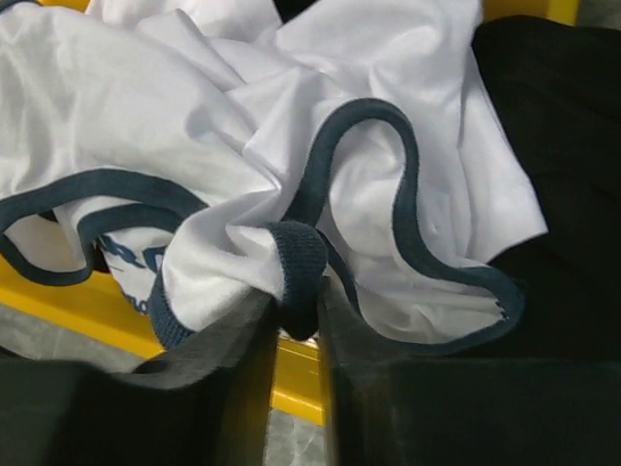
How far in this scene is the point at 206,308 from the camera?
0.453ft

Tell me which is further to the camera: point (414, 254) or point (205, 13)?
point (205, 13)

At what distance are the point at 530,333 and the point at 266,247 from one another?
130 millimetres

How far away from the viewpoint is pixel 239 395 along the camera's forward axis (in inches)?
2.86

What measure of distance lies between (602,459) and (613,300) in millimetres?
203

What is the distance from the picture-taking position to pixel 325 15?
0.201 metres

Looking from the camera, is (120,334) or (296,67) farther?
(120,334)

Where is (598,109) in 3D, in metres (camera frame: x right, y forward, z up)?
(0.120, 0.184, 0.051)

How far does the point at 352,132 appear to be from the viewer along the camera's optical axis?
7.22 inches

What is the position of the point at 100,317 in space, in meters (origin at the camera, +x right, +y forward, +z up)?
(-0.142, 0.303, -0.057)

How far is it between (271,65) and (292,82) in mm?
23

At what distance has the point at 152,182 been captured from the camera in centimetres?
24.1

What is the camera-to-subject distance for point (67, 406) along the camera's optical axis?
0.032m

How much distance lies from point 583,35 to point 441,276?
0.120 m

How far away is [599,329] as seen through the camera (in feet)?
0.649

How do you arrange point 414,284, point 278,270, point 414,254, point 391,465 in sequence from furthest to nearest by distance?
point 414,284, point 414,254, point 278,270, point 391,465

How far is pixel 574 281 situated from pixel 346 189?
0.107 metres

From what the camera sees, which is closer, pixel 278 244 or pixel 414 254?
pixel 278 244

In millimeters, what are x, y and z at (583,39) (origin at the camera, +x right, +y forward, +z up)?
(115, 186, 82)

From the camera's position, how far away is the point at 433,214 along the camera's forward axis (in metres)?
0.184

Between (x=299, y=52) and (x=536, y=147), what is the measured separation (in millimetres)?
115

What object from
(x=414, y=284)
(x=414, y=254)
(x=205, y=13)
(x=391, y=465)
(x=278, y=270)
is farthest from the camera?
(x=205, y=13)

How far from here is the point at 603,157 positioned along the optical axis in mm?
185
